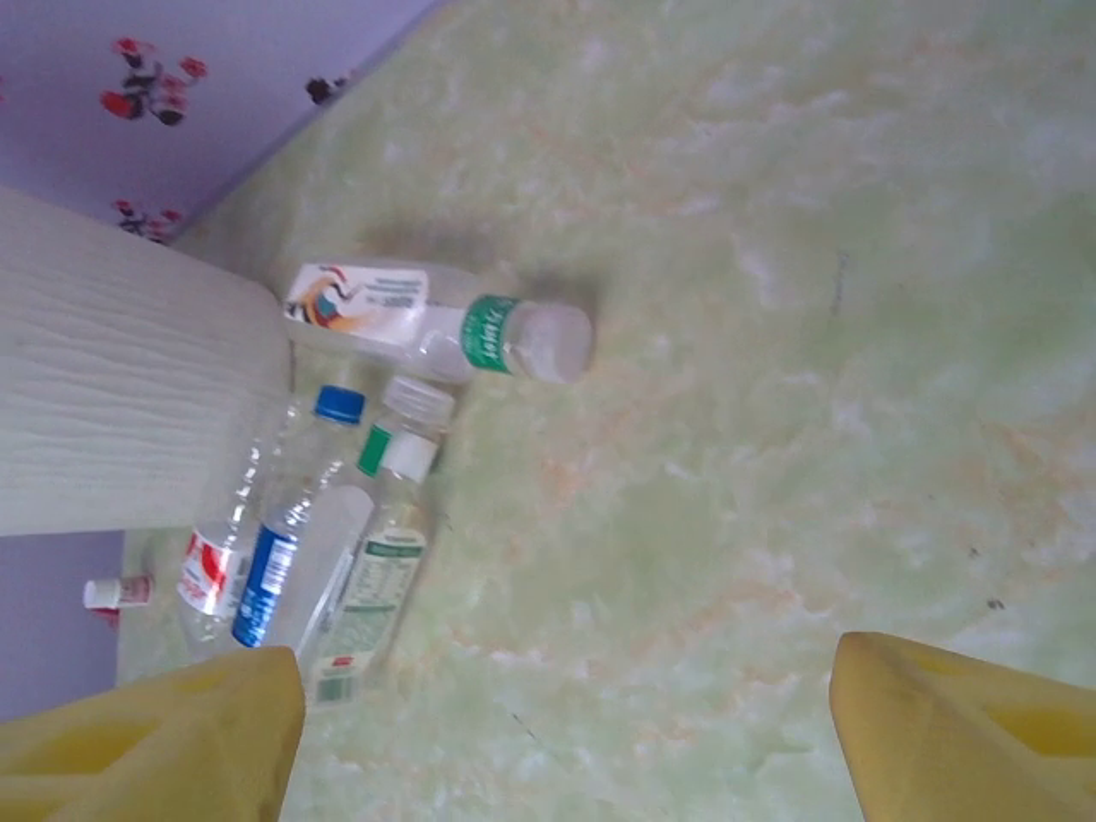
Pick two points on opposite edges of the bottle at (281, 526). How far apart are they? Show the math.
True size ~ 17.5 cm
Opposite edges: (231, 635), (345, 389)
Size in pixels = sqrt((345 - 231)**2 + (635 - 389)**2) = 271 px
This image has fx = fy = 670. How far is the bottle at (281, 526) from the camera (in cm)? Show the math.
Depth = focal length * true size / size in pixels = 670 * 17.5 / 271 = 43.3 cm
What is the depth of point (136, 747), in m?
0.065
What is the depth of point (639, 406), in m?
0.330
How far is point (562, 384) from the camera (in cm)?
36.3
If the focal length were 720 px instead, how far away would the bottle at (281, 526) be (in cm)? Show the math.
Depth = focal length * true size / size in pixels = 720 * 17.5 / 271 = 46.5 cm
